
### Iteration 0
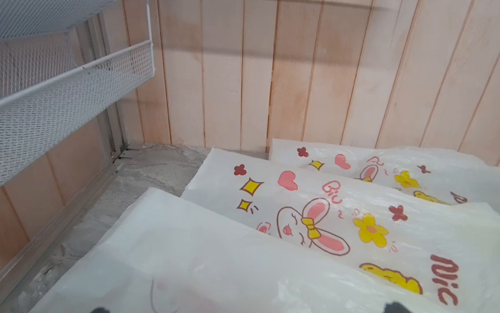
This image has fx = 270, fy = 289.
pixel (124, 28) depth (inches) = 16.0

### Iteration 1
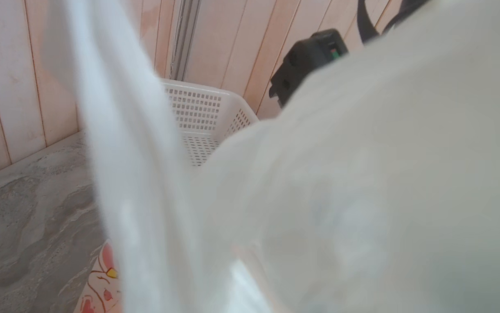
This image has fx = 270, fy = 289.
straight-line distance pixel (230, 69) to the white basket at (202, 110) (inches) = 7.9
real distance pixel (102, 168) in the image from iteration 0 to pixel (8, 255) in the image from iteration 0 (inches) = 6.2
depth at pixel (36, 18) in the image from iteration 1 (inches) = 15.8
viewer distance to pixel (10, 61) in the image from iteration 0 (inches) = 10.7
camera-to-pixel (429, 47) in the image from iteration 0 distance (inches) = 16.2
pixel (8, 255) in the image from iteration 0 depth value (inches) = 12.3
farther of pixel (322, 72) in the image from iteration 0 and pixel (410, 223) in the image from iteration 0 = pixel (322, 72) in the image from iteration 0
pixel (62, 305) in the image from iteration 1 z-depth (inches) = 12.3
